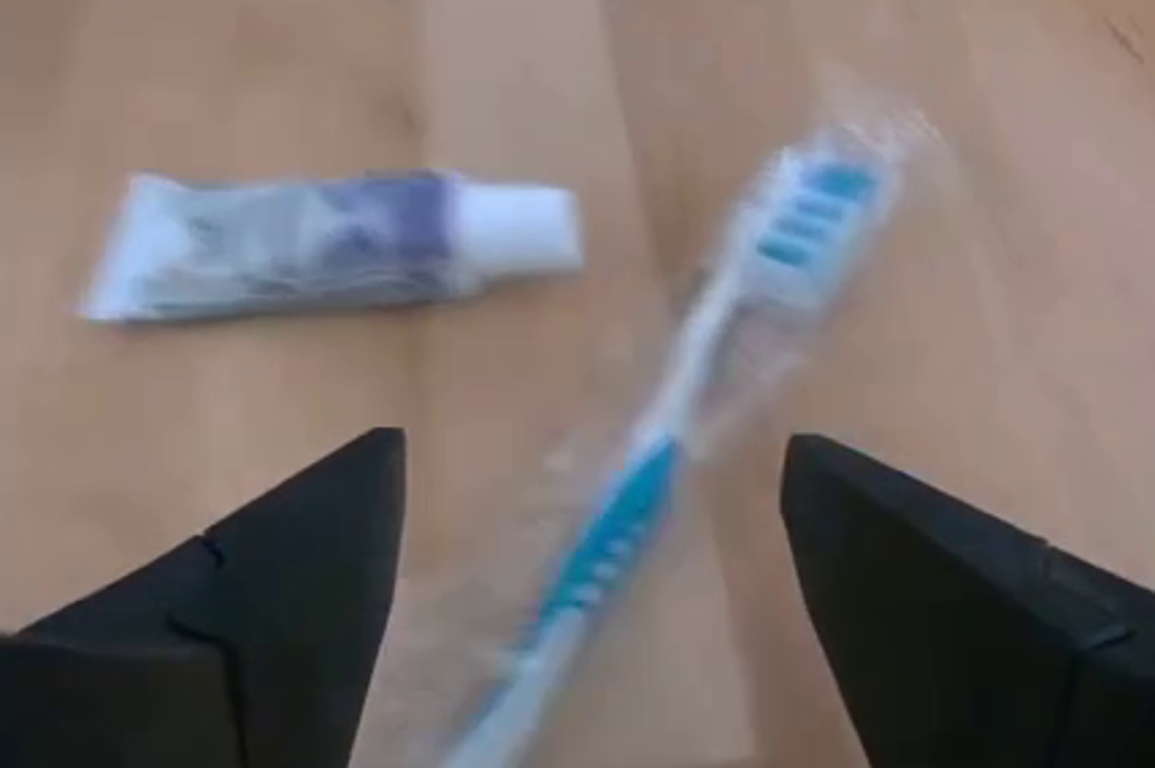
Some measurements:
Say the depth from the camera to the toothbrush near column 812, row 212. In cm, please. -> 16.0
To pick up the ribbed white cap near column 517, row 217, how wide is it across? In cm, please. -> 2.3
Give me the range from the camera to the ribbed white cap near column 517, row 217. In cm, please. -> 16.1
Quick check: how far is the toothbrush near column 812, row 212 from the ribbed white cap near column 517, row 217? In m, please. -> 0.054
